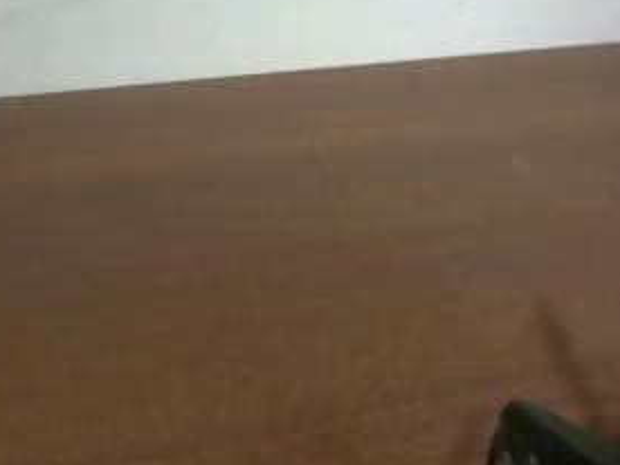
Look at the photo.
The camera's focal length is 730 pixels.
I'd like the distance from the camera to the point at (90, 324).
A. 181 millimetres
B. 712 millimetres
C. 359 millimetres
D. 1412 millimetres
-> C.
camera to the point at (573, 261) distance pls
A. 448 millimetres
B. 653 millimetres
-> A.
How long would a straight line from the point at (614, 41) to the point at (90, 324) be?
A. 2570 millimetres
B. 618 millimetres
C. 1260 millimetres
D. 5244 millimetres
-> B.
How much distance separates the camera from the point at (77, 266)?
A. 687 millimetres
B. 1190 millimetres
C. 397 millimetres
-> C.
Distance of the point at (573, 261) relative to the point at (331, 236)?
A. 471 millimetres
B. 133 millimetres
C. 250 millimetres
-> B.
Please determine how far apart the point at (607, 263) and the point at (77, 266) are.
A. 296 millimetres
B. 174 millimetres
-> A.
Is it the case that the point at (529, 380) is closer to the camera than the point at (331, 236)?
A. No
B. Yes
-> B.
